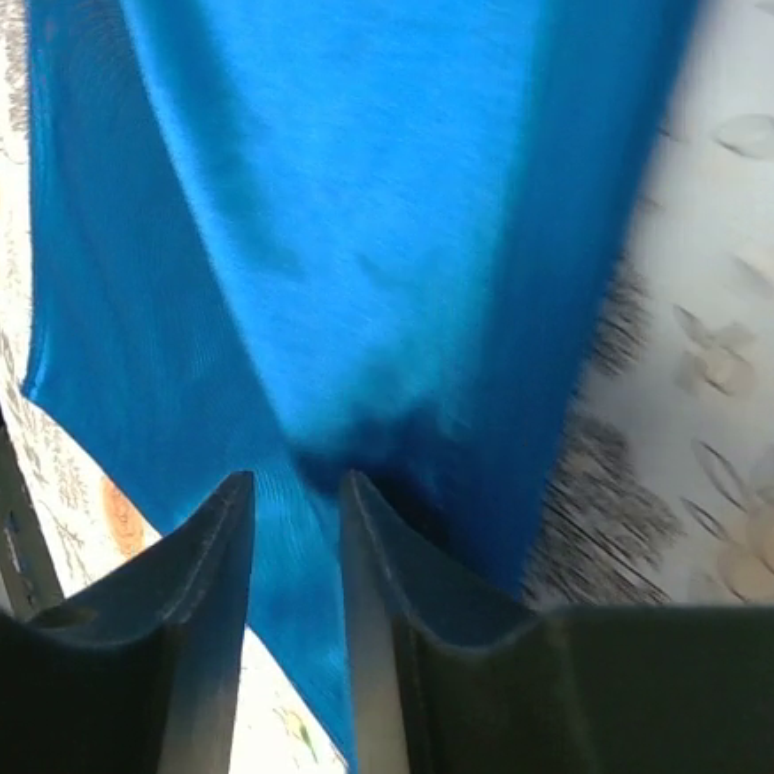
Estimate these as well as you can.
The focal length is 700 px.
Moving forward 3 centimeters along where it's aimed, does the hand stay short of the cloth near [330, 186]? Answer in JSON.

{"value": true}

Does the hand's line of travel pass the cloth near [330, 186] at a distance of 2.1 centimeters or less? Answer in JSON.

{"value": false}

